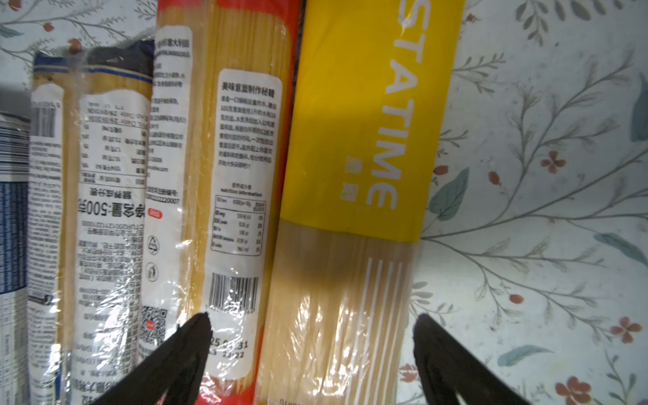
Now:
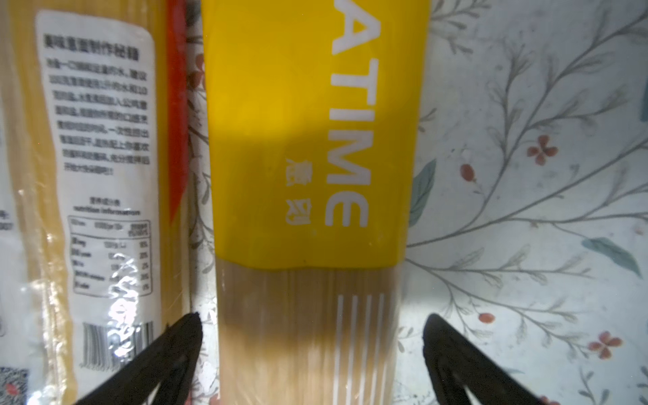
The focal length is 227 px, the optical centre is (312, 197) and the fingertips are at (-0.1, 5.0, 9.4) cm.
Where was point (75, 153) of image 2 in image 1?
[227, 154]
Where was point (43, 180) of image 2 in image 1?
[203, 171]
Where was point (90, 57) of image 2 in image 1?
[247, 95]
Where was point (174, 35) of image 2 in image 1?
[291, 82]
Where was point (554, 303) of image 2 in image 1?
[575, 289]
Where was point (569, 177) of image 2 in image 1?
[578, 183]
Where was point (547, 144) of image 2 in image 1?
[557, 157]
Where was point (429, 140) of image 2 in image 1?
[463, 153]
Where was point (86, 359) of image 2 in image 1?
[210, 302]
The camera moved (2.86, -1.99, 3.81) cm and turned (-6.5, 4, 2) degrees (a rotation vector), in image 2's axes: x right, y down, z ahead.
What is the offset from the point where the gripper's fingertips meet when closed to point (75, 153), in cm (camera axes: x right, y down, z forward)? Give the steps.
Same point in image 1: (227, 154)
Lens distortion: small
With the camera's turn undone = (227, 154) rotated by (6.5, -4, -2) degrees = (204, 128)
Disparity in x = 204 - 75 = 129 px
Pixels from centre = 204 - 312 = -108 px
Depth = (focal length * move right - pixels from centre * move ahead) / disparity = (227 * 2.86 - (-108) * 3.81) / 129 = (649.22 - (-411.48)) / 129 = 1060.7 / 129 = 8.2 cm
Right of the camera = (x - centre x) * depth / focal length = (75 - 312) * 8.2 / 227 = -8.6 cm
Down from the camera = (y - centre y) * depth / focal length = (153 - 197) * 8.2 / 227 = -1.6 cm
Offset = (right, down, depth) - fingertips = (-8.6, -1.6, 8.2) - (-0.1, 5.0, 9.4) = (-8.5, -6.6, -1.2) cm
Would the fingertips close on that exact spot? no
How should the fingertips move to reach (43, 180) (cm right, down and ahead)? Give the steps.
Same point in image 1: (203, 171)
Lens distortion: small
With the camera's turn undone = (203, 171) rotated by (6.5, -4, -2) degrees = (179, 147)
Disparity in x = 179 - 43 = 136 px
Pixels from centre = 179 - 312 = -133 px
Depth = (focal length * move right - pixels from centre * move ahead) / disparity = (227 * 2.86 - (-133) * 3.81) / 136 = (649.22 - (-506.73)) / 136 = 1155.95 / 136 = 8.5 cm
Right of the camera = (x - centre x) * depth / focal length = (43 - 312) * 8.5 / 227 = -10.1 cm
Down from the camera = (y - centre y) * depth / focal length = (180 - 197) * 8.5 / 227 = -0.6 cm
Offset = (right, down, depth) - fingertips = (-10.1, -0.6, 8.5) - (-0.1, 5.0, 9.4) = (-10.0, -5.6, -0.9) cm
Would the fingertips close on that exact spot? no
